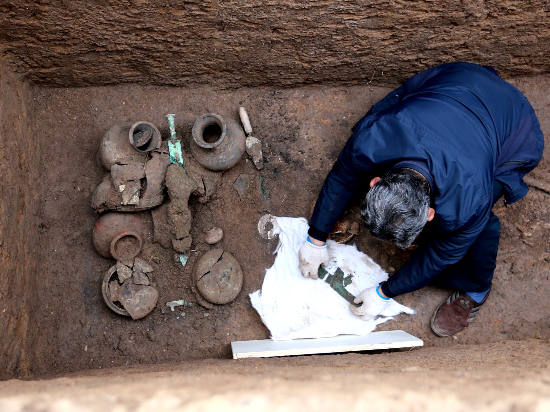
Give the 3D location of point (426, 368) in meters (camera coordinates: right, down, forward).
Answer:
(0.72, 0.78, 1.97)

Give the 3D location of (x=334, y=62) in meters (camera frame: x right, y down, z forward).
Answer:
(0.44, -1.06, 3.05)

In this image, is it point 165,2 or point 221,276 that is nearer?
point 165,2

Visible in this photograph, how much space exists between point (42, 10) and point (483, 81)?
2715 mm

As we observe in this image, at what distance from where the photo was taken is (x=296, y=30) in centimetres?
275

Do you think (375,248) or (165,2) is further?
(375,248)

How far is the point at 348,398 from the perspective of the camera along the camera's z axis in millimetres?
1412

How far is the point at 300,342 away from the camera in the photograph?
2899 millimetres

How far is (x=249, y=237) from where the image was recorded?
3208 mm

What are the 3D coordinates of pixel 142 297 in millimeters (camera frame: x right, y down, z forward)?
(-930, 642, 2953)

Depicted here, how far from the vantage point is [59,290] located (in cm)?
310

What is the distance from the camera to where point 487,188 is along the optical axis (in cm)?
234

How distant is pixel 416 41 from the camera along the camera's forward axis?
2.87 m

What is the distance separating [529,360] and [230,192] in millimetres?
2189

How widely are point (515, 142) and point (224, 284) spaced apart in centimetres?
219

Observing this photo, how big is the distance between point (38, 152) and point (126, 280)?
3.90ft

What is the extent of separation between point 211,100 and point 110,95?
77 centimetres

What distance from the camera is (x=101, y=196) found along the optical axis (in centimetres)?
292

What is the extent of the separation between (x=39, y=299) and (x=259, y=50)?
7.84 feet

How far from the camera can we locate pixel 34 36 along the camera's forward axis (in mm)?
2664
